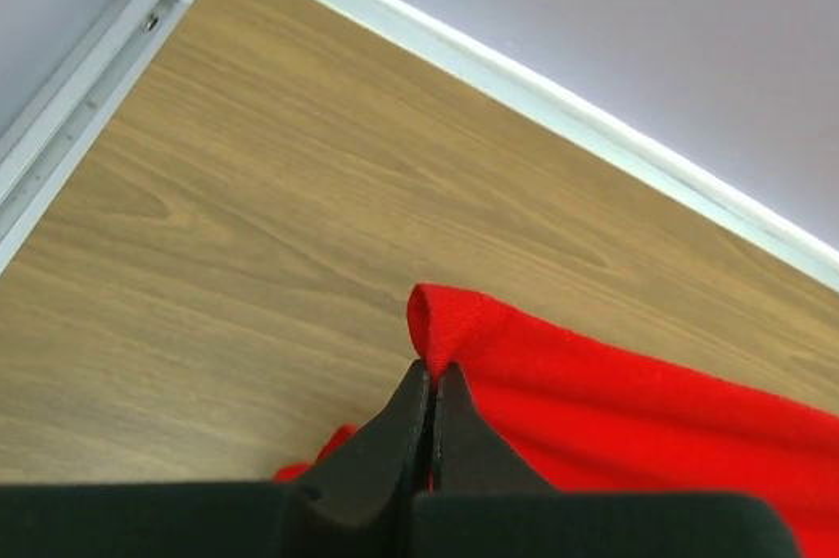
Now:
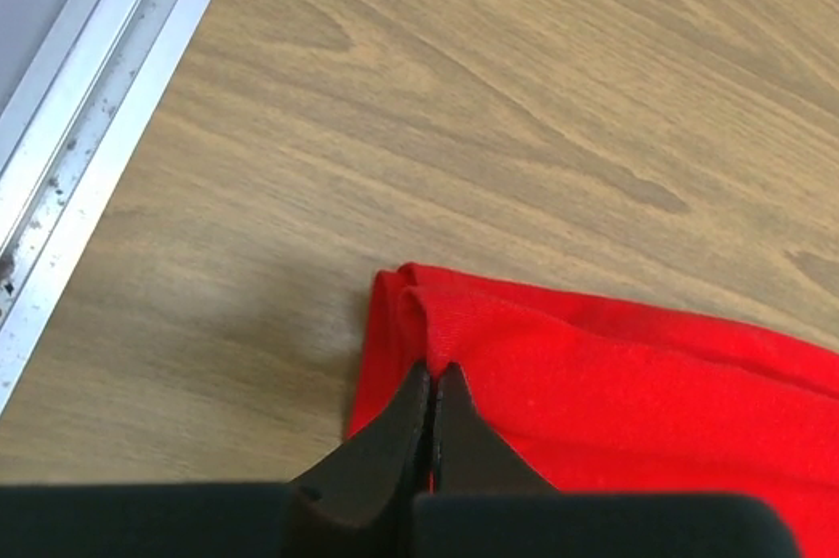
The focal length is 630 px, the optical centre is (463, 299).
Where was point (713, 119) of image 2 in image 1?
[457, 256]
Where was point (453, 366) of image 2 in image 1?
on the gripper
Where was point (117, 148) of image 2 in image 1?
out of view
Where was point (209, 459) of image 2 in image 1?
hidden
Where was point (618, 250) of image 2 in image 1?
[382, 353]
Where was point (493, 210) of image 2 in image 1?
[278, 326]
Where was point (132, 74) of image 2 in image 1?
[0, 238]
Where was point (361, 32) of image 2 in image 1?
[177, 205]
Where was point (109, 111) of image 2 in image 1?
out of view
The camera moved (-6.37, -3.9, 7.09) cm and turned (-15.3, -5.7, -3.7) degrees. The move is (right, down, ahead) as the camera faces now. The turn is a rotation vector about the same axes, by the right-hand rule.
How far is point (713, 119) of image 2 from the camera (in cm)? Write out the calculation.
Match in image 1: (457, 256)
Lens distortion: small
With the camera's turn undone = (457, 256) rotated by (15.3, 5.7, 3.7) degrees = (530, 81)
Shift in x = 530 − 713 = -183 px
Pixels from centre = 530 − 463 = 67 px
Depth = (focal length × move right − pixels from centre × move ahead) / shift = (630 × (-6.37) − 67 × 7.09) / (-183) = (-4013.1 − 475.03) / (-183) = -4488.13 / (-183) = 24.5 cm
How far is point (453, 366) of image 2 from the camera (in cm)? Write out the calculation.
Match in image 1: it moves with the camera, so can't triangulate
Depth ≈ 14.6 cm
